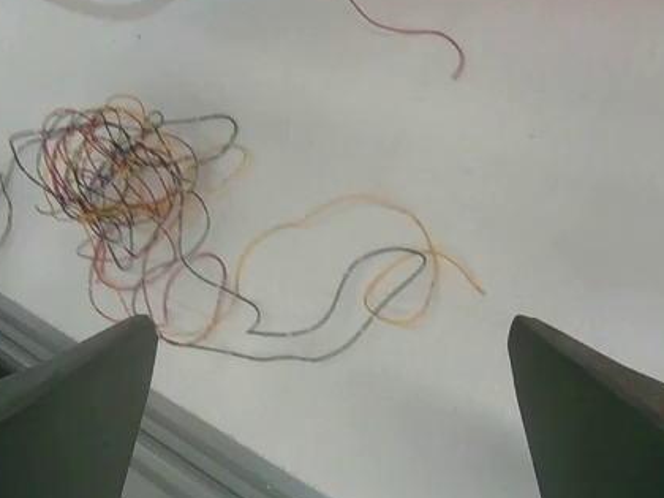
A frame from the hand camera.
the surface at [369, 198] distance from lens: 0.435 metres
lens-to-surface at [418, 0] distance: 0.462 metres
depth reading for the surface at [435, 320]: 0.391 metres
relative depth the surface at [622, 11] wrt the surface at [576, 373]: 0.285 metres
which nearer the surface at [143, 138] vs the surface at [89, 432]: the surface at [89, 432]
